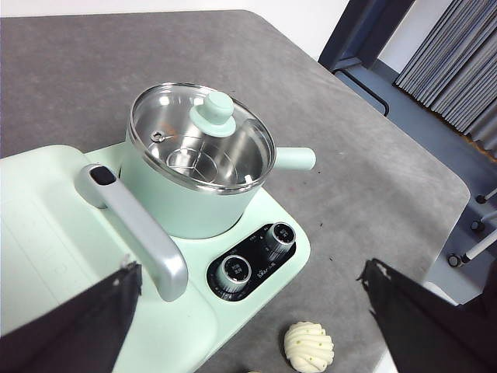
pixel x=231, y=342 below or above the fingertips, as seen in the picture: below
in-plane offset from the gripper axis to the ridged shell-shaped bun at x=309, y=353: right 5.9 cm / down 23.3 cm
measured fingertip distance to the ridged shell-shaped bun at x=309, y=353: 30.8 cm
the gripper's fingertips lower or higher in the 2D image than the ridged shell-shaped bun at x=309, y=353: higher
